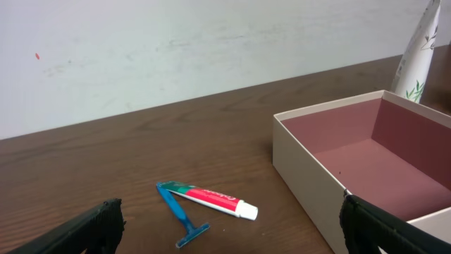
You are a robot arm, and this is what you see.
How far off are the gripper fingertips from the tube @ x=221, y=202?
approximately 20.5 cm
